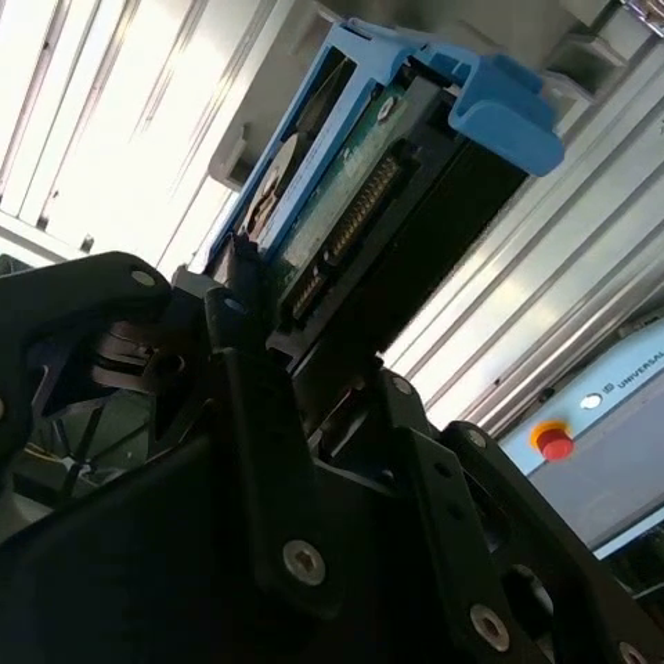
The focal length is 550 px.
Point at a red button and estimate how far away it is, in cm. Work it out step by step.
Location: (554, 443)
Endpoints: (545, 431), (565, 457)
Span in pixels = sqrt((565 - 545)^2 + (457 - 431)^2) = 33 px
True span ≈ 2.9 cm
Depth = focal length * true span / span in pixels = 550 * 2.9 / 33 = 48.3 cm
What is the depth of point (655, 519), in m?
0.580
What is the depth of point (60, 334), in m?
0.091
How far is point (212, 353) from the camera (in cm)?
10.0
